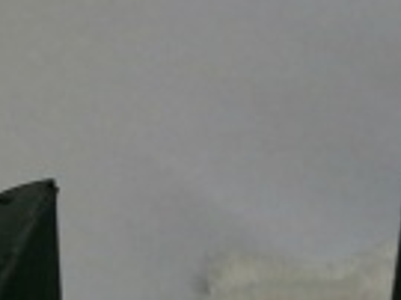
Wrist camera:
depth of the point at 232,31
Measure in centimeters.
Roughly 18.1 cm from the viewpoint.

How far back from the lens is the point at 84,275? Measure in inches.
Roughly 5.6 in.

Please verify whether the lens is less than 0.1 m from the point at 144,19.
no

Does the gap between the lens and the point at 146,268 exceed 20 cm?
no

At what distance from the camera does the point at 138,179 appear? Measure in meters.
Estimated at 0.157 m.

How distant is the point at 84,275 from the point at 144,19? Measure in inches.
It comes to 3.1 in.

